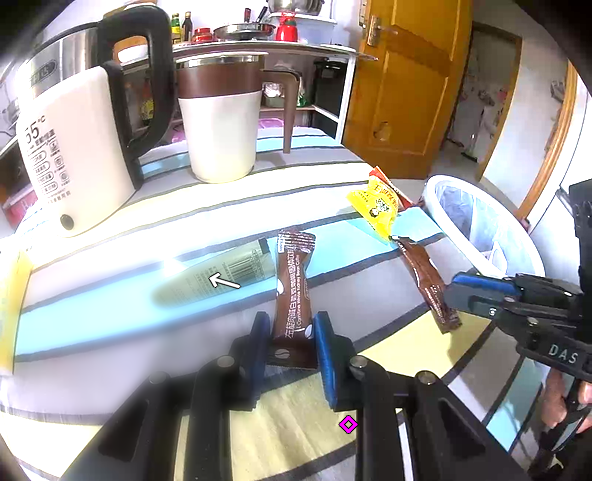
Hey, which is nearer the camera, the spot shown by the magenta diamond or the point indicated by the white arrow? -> the spot shown by the magenta diamond
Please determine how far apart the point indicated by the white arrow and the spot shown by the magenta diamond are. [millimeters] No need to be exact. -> approx. 112 millimeters
